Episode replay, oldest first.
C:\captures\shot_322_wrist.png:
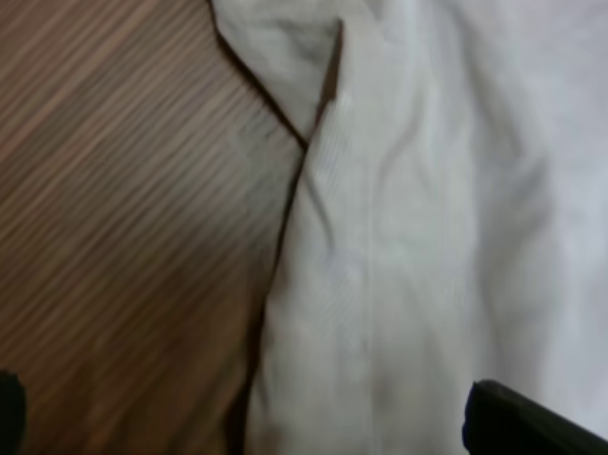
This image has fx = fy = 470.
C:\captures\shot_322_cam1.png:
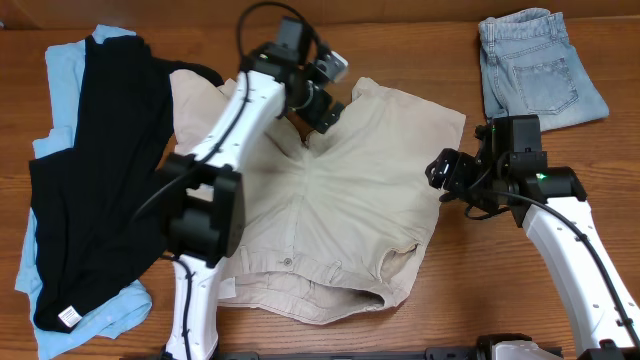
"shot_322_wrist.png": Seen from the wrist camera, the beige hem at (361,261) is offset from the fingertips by 4.2 centimeters right.
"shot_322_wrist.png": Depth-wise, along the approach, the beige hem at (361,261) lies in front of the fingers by 7.6 centimeters.
